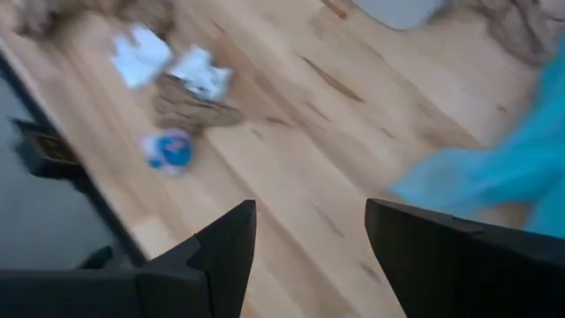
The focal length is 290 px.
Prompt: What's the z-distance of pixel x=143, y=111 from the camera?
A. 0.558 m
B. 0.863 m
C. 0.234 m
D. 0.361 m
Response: D

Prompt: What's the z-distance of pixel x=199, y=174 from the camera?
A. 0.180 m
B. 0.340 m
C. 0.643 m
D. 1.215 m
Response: B

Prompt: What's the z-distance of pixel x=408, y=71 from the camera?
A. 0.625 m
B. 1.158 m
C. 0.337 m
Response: C

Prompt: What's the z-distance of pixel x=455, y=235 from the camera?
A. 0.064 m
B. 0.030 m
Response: A

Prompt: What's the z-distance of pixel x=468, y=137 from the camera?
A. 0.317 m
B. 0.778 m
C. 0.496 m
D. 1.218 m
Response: A

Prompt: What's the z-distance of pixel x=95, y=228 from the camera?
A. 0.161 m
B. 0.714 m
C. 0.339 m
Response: C

